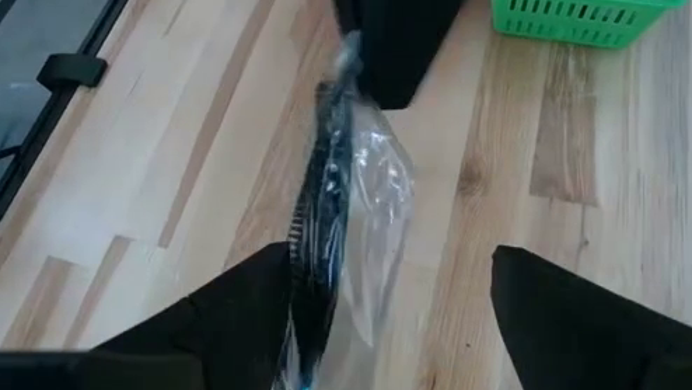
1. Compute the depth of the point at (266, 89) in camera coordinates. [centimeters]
roughly 34.5cm
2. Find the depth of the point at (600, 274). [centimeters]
roughly 25.6cm
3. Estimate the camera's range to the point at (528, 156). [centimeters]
roughly 29.0cm
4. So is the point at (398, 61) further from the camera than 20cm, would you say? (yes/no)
no
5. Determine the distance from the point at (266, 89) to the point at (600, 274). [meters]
roughly 0.256m
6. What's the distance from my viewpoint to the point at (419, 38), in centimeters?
roughly 10.9cm
